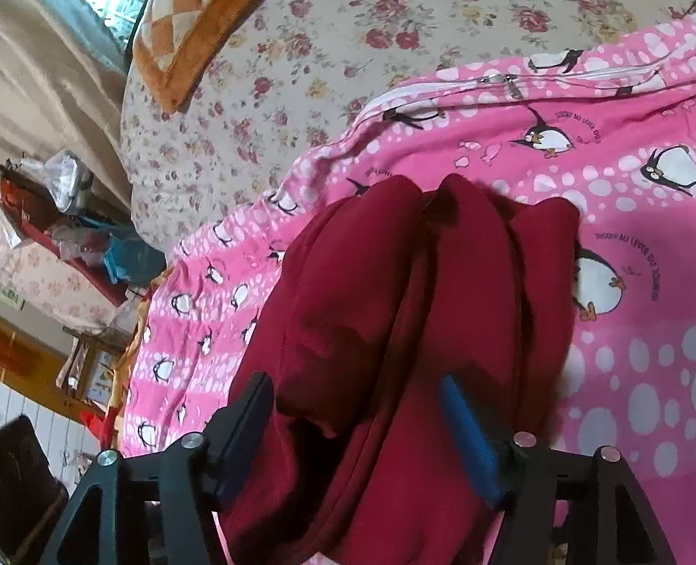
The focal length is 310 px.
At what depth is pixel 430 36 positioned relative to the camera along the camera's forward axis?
0.208m

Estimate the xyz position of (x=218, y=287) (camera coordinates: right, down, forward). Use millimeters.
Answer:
(-249, 7, 568)

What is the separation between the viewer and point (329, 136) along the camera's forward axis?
1.053 feet

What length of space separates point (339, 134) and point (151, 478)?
332 mm

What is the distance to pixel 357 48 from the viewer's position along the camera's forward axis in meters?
0.248

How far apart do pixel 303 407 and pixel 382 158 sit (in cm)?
23.6

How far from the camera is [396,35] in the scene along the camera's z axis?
0.730 feet

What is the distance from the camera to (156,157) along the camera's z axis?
1.744 feet

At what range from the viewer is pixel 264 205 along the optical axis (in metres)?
0.390

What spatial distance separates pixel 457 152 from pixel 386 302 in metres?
0.167

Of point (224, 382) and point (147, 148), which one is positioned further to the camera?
point (147, 148)

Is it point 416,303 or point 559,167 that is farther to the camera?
point 559,167

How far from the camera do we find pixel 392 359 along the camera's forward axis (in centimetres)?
13.4

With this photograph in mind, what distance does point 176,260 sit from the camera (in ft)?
2.112

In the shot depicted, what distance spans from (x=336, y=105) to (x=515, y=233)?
0.240 m

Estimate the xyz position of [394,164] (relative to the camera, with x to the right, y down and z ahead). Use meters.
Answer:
(0.043, -0.111, 0.276)

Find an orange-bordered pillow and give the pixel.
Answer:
(207, 3)

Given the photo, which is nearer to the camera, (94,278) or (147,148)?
(147,148)
